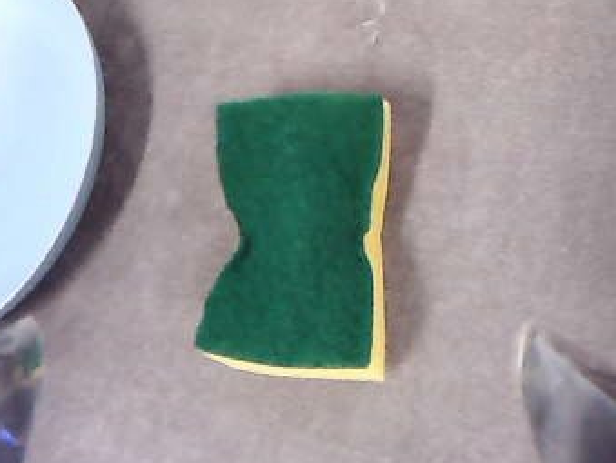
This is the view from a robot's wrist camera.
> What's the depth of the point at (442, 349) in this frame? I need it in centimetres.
It's roughly 30 cm from the lens.
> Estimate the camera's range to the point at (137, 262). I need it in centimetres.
Estimated at 35 cm.
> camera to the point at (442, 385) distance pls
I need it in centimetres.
It's about 30 cm away.
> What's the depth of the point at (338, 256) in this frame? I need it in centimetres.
The camera is 29 cm from the point at (338, 256).
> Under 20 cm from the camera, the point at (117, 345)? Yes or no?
no
